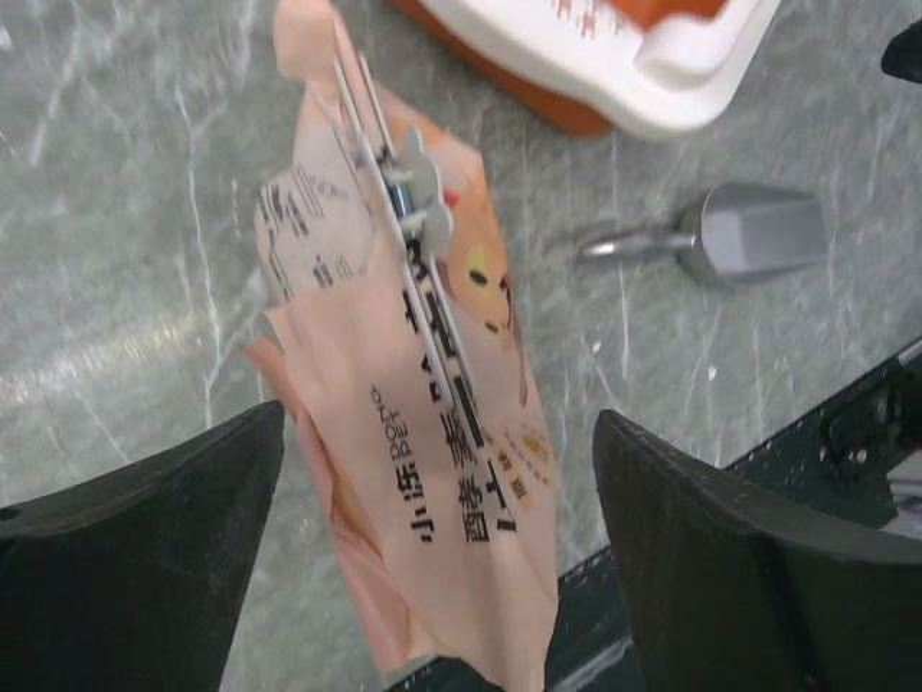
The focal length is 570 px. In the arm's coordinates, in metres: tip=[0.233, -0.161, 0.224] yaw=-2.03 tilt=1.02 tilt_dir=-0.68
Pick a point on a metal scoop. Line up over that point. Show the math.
Metal scoop: at (746, 234)
Spot straight below the gripper: (368, 411)
Offset right in the picture ≈ 0.314 m
Offset up in the picture ≈ 0.141 m
Picture right, in the arm's axes = (cos(yaw), sin(yaw)) = (cos(-2.03), sin(-2.03)) = (-0.443, -0.896)
Picture up, in the arm's axes = (-sin(yaw), cos(yaw)) = (0.896, -0.443)
Move = offset right × picture right + offset up × picture up = 0.314 × (-0.443, -0.896) + 0.141 × (0.896, -0.443) = (-0.013, -0.344) m
Target = tip + move = (0.233, -0.161) + (-0.013, -0.344) = (0.220, -0.505) m
Length of the move = √((-0.013)² + (-0.344)²) = 0.344 m
Lined up before the move (within 0.02 m)? 0.344 ≥ 0.02, so no
